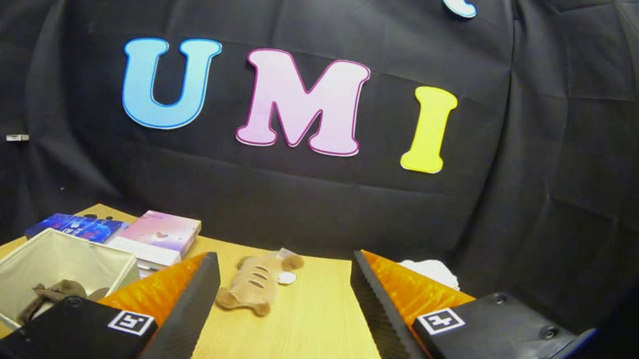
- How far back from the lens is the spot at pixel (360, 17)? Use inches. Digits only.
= 26.3
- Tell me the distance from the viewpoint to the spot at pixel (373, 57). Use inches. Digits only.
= 27.8
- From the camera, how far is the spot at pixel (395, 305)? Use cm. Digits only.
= 9.3
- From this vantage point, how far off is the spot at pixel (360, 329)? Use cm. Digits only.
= 47.8
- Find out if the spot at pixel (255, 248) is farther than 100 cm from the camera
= No.
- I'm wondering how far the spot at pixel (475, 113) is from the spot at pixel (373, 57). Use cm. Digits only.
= 39.8
